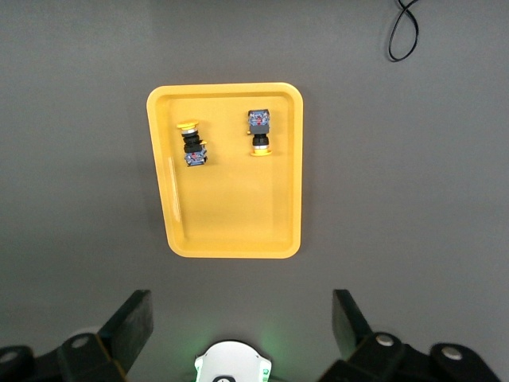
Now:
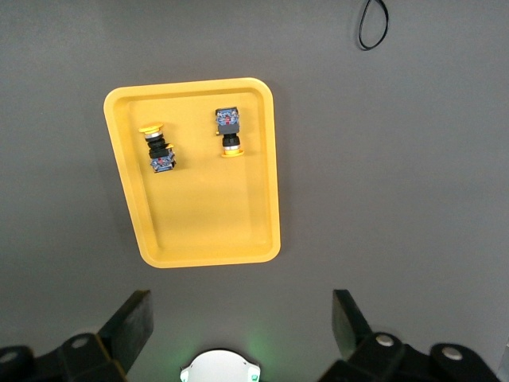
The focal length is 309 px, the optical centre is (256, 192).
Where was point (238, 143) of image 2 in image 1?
[267, 143]
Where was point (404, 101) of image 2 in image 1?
[429, 112]
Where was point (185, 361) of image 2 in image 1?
[200, 350]
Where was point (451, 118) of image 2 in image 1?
[475, 131]
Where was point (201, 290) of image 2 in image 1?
[221, 282]
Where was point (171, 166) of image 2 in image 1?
[203, 161]
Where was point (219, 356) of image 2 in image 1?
[233, 347]
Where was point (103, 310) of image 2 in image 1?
[128, 293]
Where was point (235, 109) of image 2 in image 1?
[266, 111]
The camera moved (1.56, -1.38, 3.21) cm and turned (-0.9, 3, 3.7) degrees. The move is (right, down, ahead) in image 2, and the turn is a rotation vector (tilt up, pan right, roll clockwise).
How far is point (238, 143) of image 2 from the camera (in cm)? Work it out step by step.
In image 1: (267, 143)
Lens distortion: small
With the camera's turn undone = (267, 143) rotated by (0.9, -3, -3.7) degrees = (247, 138)
Parallax in x = 247 - 238 = 9 px, too small to triangulate
Estimated depth ≈ 50.6 cm
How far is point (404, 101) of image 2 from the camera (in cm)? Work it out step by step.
In image 1: (429, 112)
Lens distortion: small
With the camera's turn undone = (429, 112) rotated by (0.9, -3, -3.7) degrees = (404, 99)
Parallax in y = 99 - 101 = -2 px, too small to triangulate
Estimated depth ≈ 51.1 cm
